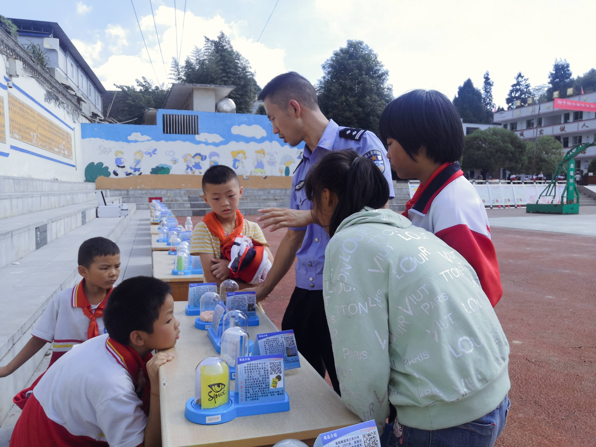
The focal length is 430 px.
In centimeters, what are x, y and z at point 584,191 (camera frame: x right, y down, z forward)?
(1735, -191, 2625)

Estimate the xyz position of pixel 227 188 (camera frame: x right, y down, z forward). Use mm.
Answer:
(-420, -211, 2602)

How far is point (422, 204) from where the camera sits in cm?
136

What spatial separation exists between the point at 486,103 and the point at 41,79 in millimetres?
62195

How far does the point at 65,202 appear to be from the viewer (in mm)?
8992

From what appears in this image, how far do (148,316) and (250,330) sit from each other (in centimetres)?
49

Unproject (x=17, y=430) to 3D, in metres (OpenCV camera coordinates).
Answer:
(-1.02, 0.75, 1.58)

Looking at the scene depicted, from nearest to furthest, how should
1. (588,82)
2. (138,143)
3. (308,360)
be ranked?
(308,360)
(138,143)
(588,82)

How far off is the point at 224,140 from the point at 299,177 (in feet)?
60.1

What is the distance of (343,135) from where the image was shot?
2.05 metres

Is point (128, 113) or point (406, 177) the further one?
point (128, 113)

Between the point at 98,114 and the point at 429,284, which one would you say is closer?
the point at 429,284

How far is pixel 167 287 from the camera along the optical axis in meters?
1.69

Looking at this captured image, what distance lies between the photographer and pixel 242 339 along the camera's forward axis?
153cm

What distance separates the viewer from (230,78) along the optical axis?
3106 centimetres

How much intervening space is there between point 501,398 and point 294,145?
1.45 metres

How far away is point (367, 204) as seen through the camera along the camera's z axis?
134 centimetres

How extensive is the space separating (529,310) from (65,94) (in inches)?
560

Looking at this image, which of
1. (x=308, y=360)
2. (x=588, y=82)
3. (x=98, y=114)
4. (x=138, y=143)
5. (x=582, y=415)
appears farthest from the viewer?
(x=588, y=82)

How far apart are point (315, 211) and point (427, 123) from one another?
1.44 feet

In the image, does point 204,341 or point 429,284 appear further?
point 204,341

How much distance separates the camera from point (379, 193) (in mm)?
1365

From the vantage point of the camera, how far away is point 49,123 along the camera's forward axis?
1174 centimetres
